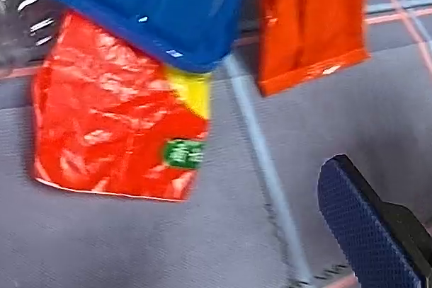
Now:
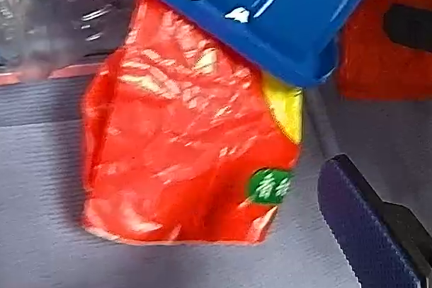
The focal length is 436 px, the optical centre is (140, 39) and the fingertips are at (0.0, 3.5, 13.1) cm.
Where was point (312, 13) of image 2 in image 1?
[194, 15]
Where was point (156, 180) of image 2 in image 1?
[84, 141]
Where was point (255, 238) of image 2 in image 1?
[176, 196]
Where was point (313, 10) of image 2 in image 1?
[195, 13]
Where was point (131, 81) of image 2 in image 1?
[61, 70]
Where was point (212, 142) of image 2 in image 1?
[124, 114]
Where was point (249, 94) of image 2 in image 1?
[153, 78]
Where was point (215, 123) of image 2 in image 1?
[126, 100]
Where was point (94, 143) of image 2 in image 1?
[41, 117]
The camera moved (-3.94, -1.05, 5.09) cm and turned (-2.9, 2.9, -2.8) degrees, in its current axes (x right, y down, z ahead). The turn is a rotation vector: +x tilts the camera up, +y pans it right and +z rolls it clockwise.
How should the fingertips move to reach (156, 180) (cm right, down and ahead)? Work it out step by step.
Same point in image 1: (84, 141)
Lens distortion: small
Corrected for the turn = (84, 141) rotated by (2.9, -2.9, 2.8) degrees = (58, 115)
Disparity in x = 58 - 156 = -98 px
Pixels from centre = 58 - 140 = -82 px
Depth = (focal length * move right - pixels from centre * move ahead) / disparity = (436 * (-3.94) - (-82) * 5.09) / (-98) = (-1717.84 - (-417.38)) / (-98) = -1300.46 / (-98) = 13.3 cm
Right of the camera ~ 0.5 cm
Down from the camera ~ 4.5 cm
From the fingertips = (right, down, depth) - fingertips = (0.5, 4.5, 13.3) - (0.0, 3.5, 13.1) = (0.5, 1.0, 0.2) cm
Between the fingers? maybe
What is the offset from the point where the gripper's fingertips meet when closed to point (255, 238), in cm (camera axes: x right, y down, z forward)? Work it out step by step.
Same point in image 1: (176, 196)
Lens distortion: too large to triangulate
Estimated depth ~ 14.7 cm
Right of the camera ~ 4.3 cm
Down from the camera ~ 7.5 cm
From the fingertips = (right, down, depth) - fingertips = (4.3, 7.5, 14.7) - (0.0, 3.5, 13.1) = (4.3, 4.0, 1.6) cm
Between the fingers? no
